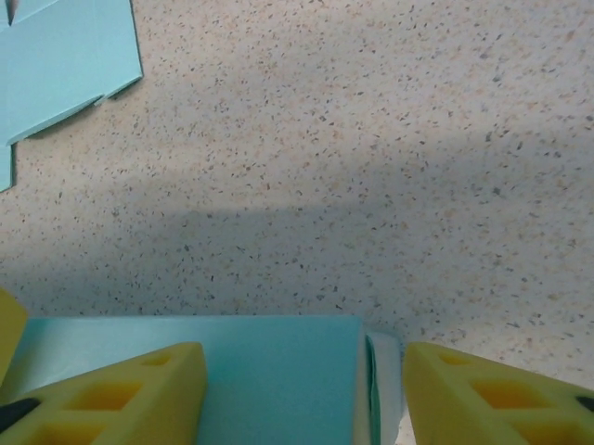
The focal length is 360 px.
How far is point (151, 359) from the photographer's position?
8.0cm

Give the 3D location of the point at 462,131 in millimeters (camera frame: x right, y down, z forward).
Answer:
(93, -54, 205)

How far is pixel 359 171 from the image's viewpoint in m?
0.218

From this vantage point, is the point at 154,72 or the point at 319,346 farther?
the point at 154,72

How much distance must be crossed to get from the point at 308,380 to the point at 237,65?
24.4 centimetres

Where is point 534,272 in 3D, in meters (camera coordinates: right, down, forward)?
(0.115, 0.022, 0.176)

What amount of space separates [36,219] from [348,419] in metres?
0.314

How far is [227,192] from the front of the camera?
0.244 m

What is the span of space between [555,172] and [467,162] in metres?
0.042

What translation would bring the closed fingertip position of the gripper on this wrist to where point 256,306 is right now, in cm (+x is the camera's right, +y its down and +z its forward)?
(-2.6, 1.3, 12.4)

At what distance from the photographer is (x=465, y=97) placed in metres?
0.209

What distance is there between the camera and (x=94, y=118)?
305mm

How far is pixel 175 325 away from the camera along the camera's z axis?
11.2 cm

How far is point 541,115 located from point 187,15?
273mm

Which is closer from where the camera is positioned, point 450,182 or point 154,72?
point 450,182

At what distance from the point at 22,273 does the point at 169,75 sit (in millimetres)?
196

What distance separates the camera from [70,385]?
0.225 ft

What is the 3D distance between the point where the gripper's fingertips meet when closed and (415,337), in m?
0.112

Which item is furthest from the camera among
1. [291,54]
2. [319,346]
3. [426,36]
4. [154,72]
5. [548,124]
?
[154,72]

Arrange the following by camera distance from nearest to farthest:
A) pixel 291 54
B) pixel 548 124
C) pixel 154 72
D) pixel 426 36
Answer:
pixel 548 124 → pixel 426 36 → pixel 291 54 → pixel 154 72

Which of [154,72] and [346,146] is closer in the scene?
[346,146]

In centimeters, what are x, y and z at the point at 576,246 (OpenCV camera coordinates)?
(13.4, 1.0, 17.3)

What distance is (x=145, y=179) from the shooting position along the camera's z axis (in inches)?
10.60

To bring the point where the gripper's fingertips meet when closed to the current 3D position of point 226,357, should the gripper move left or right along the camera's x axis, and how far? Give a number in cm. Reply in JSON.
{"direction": "left", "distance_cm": 2.1}

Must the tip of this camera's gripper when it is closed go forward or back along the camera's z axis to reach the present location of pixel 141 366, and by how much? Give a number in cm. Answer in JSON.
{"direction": "back", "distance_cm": 1.7}

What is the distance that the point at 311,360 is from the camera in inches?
3.69

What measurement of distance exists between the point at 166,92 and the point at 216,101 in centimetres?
5.0
